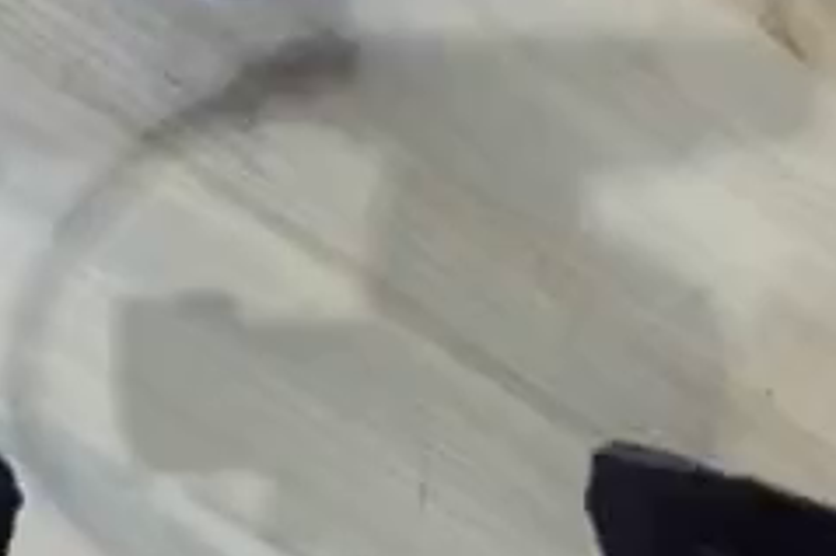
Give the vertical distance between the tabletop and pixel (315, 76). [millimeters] Approx. 0 millimeters.
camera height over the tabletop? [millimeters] Approx. 407 millimeters.
